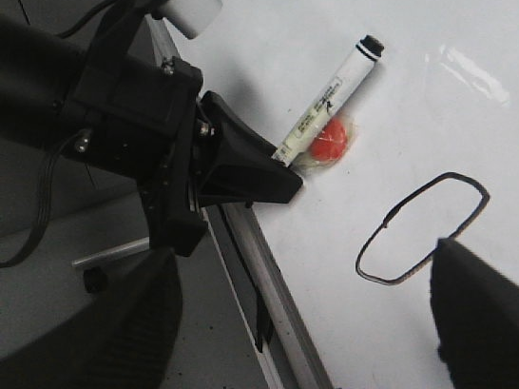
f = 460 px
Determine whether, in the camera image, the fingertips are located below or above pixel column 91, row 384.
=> Above.
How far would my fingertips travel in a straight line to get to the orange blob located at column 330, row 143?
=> 169 millimeters.
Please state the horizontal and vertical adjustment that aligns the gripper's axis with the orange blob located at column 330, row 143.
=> Right 15 millimeters, down 24 millimeters.
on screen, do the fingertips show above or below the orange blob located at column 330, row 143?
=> Below.
